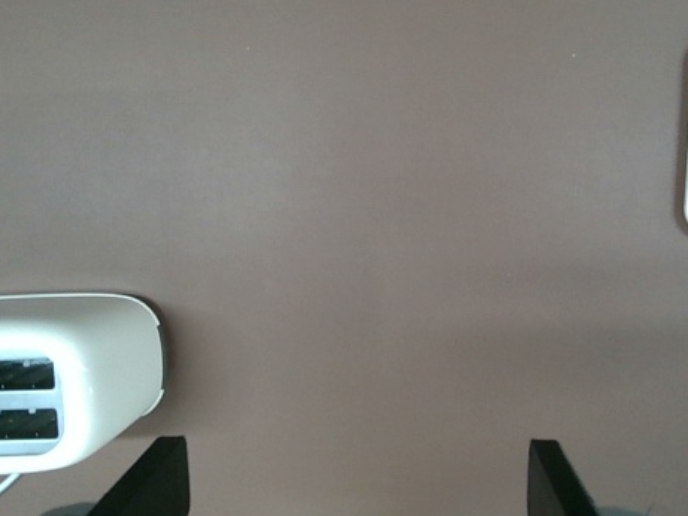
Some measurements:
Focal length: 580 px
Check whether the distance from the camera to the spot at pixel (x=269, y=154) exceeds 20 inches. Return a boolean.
True

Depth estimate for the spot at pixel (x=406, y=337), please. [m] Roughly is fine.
Roughly 0.62 metres from the viewpoint.

